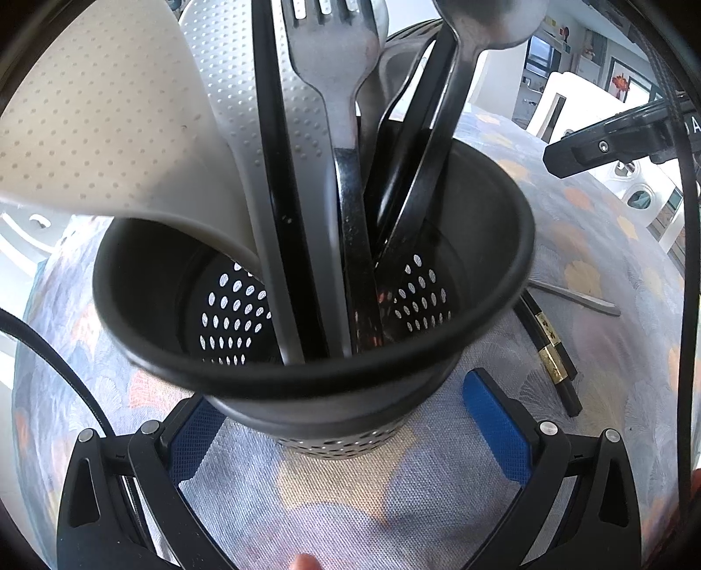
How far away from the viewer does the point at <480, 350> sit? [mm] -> 102
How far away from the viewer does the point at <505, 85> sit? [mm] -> 1046
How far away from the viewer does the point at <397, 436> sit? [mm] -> 84
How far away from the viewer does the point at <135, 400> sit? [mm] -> 87
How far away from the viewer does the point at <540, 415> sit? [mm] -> 82
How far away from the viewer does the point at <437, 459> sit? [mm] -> 78
